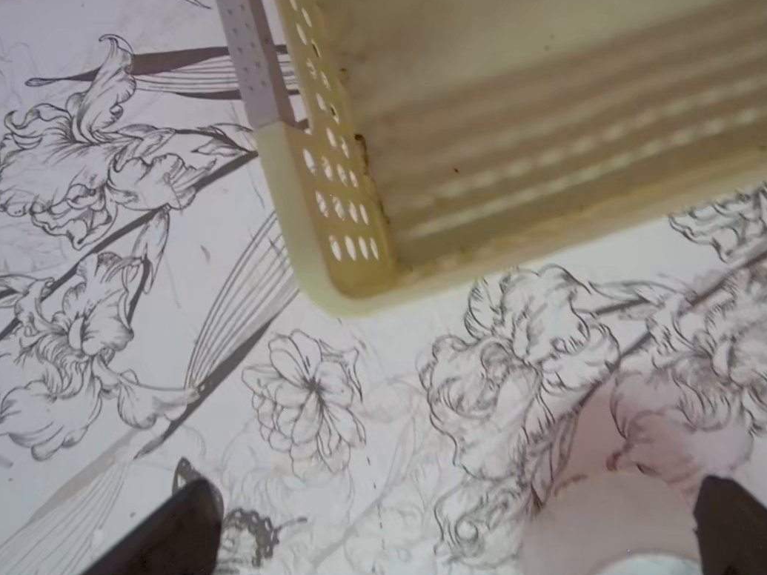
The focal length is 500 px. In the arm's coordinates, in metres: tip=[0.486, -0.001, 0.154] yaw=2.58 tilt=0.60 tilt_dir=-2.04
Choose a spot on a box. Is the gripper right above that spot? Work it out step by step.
Box: at (315, 221)
Where the gripper would land: (480, 387)
Offset right in the image ≈ -0.051 m
Offset up in the image ≈ 0.060 m
Image right, in the arm's axes = (cos(yaw), sin(yaw)) = (cos(2.58), sin(2.58)) = (-0.846, 0.533)
Image up, in the arm's axes = (-sin(yaw), cos(yaw)) = (-0.533, -0.846)
Move = offset right × image right + offset up × image up = -0.051 × (-0.846, 0.533) + 0.060 × (-0.533, -0.846) = (0.011, -0.078) m
Target = tip + move = (0.486, -0.001) + (0.011, -0.078) = (0.497, -0.079) m
Distance to move = √(0.011² + (-0.078)²) = 0.079 m
Lined up (within 0.02 m)? 0.079 ≥ 0.02, so no
